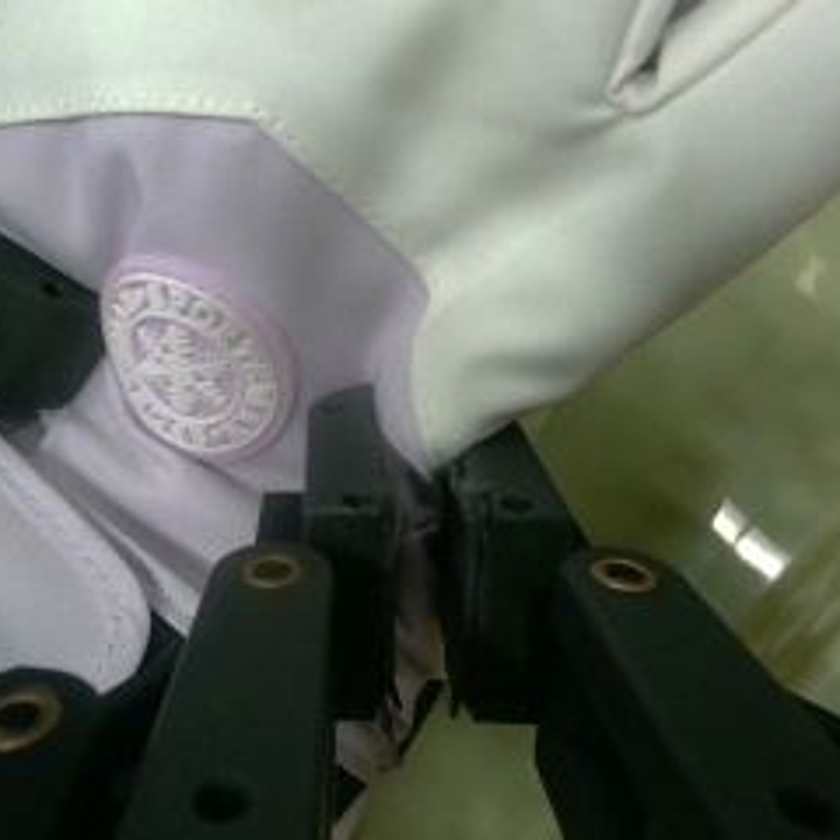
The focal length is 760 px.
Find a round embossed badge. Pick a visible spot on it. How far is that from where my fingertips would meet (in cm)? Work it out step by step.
Where the fingertips would meet: at (387, 463), depth ≈ 11.2 cm
Round embossed badge: at (201, 362), depth ≈ 9.2 cm
Ahead = object depth - fingertip depth = 9.2 - 11.2 = -2.0 cm
Right of the fingertips ≈ -2.4 cm
Down from the fingertips ≈ -1.3 cm
Distance = √(ahead² + right² + down²) = √((-2.0)² + (-2.4)² + (-1.3)²) = 3.4 cm
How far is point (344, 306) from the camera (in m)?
0.09
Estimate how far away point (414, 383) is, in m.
0.09
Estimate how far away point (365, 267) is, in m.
0.09
